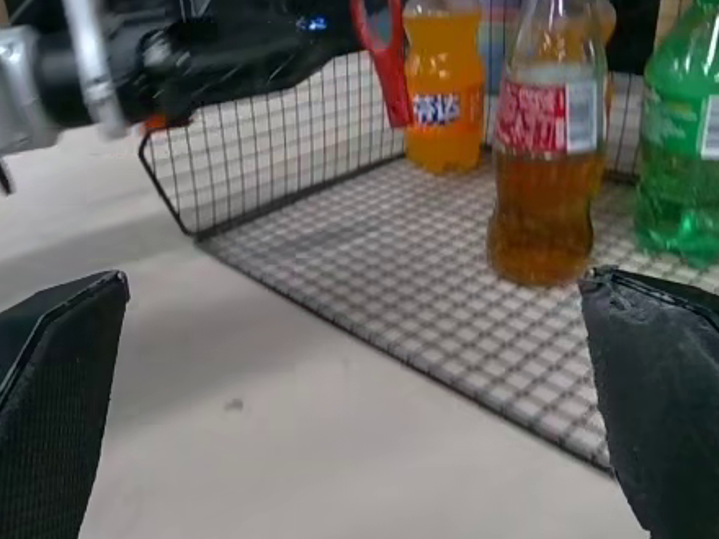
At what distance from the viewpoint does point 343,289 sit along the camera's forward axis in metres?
0.362

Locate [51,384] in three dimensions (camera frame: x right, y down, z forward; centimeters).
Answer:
(-3.5, 1.3, 7.1)

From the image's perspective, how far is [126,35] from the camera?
11.40 inches

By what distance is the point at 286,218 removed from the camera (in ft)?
1.468

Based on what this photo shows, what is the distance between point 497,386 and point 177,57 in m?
0.202

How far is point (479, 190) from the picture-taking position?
18.46 inches

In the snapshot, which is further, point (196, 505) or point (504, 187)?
point (504, 187)

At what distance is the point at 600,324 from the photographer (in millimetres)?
100

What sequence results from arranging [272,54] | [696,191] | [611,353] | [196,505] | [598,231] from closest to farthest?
[611,353], [196,505], [272,54], [696,191], [598,231]

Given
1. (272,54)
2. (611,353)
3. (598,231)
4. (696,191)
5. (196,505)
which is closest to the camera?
(611,353)

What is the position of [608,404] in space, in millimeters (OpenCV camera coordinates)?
(35, 19, 96)

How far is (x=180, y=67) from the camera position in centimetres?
28.0

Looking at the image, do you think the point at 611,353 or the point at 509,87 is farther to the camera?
the point at 509,87

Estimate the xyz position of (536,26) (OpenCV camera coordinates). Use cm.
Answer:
(8.3, -11.5, 30.8)

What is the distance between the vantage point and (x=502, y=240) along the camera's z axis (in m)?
0.356

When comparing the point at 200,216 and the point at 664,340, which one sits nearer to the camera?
the point at 664,340

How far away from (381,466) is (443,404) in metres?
0.044

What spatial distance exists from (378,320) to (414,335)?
0.022 meters

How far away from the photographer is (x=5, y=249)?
0.425 metres

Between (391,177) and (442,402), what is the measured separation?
26.0 centimetres

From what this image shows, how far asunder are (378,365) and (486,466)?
0.074 metres

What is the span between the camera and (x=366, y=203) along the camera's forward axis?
464 millimetres

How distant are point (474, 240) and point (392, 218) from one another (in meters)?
0.061
